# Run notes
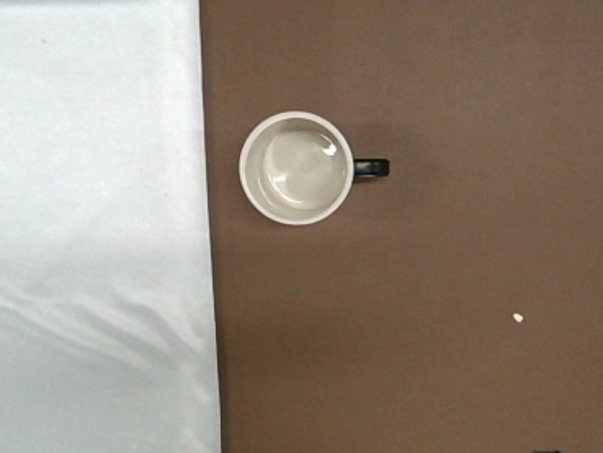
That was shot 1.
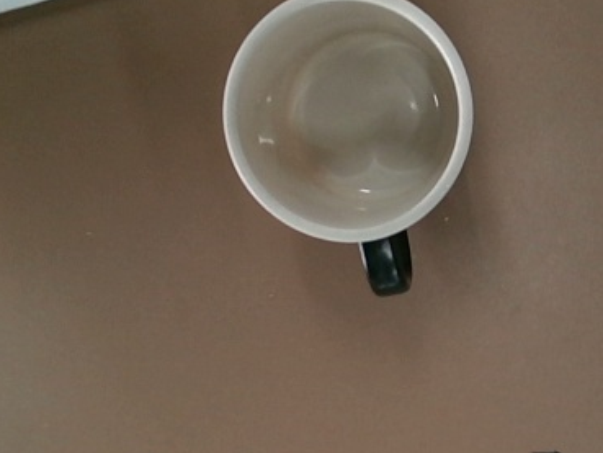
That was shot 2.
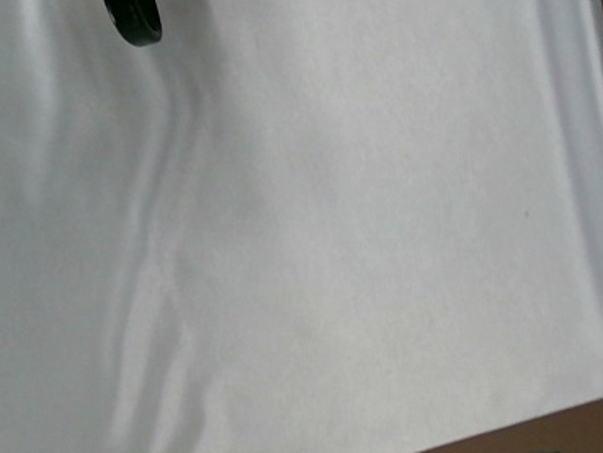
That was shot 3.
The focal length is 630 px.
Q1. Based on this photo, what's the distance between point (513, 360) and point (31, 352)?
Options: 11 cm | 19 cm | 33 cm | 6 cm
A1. 33 cm

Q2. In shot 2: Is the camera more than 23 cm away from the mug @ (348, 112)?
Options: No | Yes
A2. Yes

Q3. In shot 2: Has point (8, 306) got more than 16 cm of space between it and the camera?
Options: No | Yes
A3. Yes

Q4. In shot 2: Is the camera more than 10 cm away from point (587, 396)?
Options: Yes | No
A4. Yes

